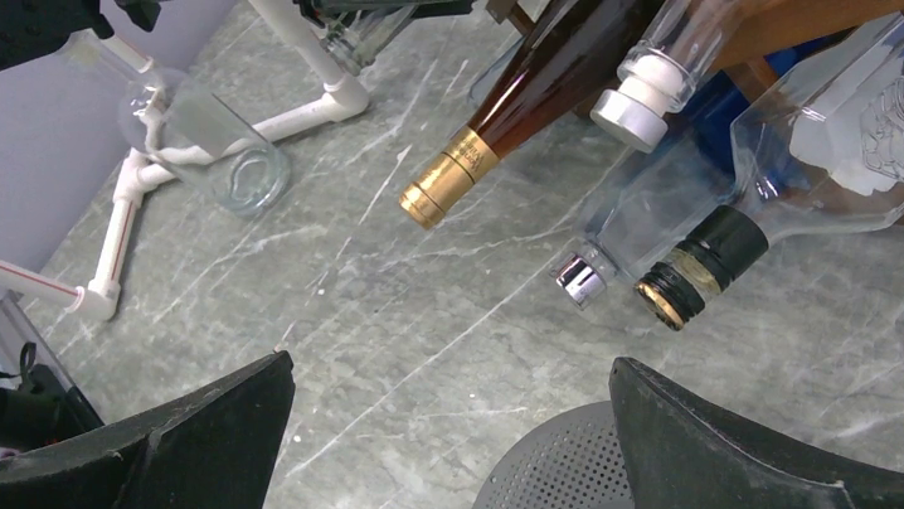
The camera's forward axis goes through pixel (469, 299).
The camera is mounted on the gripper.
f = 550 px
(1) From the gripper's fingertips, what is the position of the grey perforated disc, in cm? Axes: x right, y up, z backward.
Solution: (5.4, -9.8, -16.2)
